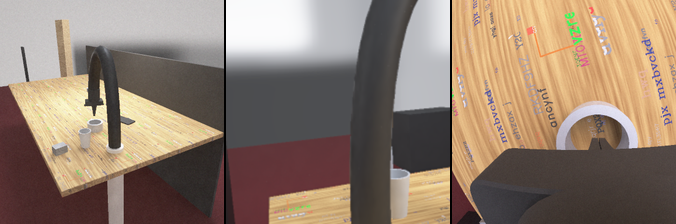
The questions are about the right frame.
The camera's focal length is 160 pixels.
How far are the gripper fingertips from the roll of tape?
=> 4.0 centimetres
